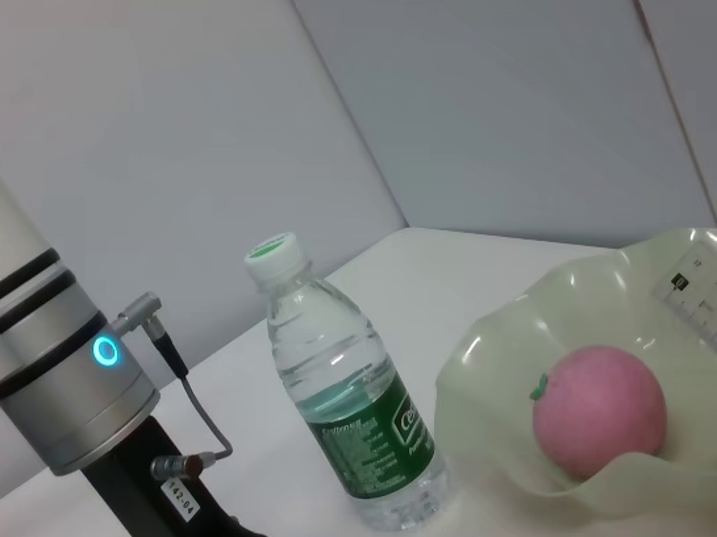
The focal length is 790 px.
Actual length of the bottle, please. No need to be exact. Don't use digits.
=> Eighteen centimetres
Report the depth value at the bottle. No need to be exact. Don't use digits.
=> Forty-three centimetres
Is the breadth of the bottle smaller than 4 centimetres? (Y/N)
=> N
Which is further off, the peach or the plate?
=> The plate
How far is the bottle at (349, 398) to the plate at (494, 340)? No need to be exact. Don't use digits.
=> Thirteen centimetres
